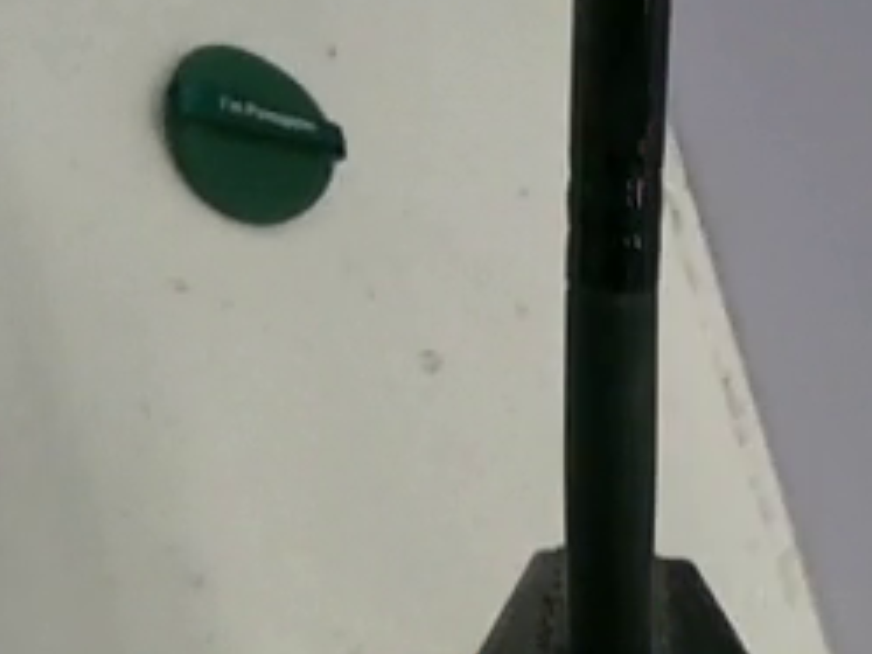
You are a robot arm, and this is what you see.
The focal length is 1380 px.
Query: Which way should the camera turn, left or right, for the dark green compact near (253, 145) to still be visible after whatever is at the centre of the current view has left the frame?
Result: Left
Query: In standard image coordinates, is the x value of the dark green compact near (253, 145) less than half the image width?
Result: Yes
